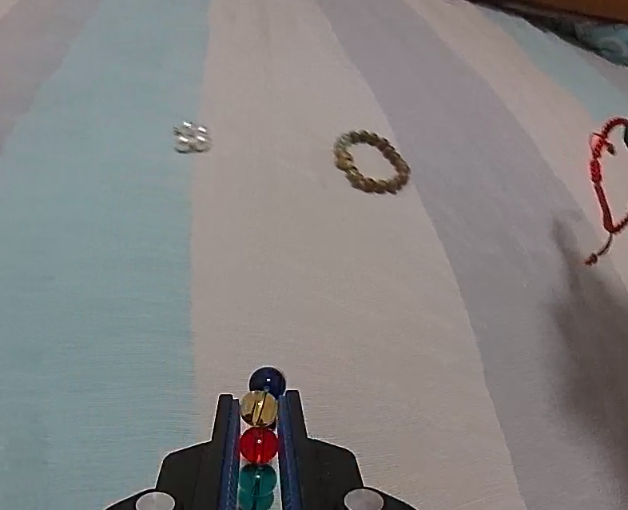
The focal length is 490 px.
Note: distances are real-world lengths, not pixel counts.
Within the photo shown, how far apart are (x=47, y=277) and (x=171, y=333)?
0.079 m

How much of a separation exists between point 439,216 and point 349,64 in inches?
9.10

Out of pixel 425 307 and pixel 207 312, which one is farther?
pixel 425 307

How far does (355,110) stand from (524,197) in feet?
0.504

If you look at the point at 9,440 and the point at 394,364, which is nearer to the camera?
the point at 9,440

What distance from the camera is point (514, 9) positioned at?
0.775 meters

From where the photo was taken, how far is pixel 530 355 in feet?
0.843

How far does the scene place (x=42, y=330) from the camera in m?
0.216

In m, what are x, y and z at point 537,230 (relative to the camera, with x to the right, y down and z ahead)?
(0.162, -0.020, 0.330)

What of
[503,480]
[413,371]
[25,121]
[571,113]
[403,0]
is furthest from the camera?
[403,0]

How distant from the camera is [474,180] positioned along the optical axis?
14.02 inches

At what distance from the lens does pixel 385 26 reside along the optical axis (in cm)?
58.5

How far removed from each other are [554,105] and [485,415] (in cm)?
41.9

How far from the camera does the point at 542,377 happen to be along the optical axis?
24.8 cm

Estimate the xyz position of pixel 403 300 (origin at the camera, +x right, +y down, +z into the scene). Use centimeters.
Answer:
(4.9, 2.4, 26.6)

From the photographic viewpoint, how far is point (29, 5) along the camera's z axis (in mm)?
553

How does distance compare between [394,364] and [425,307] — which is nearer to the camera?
[394,364]

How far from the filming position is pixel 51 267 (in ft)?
0.797

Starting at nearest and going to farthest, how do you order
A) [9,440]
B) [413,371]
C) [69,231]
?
[9,440] → [413,371] → [69,231]

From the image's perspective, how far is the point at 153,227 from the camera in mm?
273

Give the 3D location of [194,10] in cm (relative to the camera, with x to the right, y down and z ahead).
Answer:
(-13.9, -30.6, 54.4)

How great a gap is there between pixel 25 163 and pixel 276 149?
0.179 m

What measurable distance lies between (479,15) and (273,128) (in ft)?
1.831
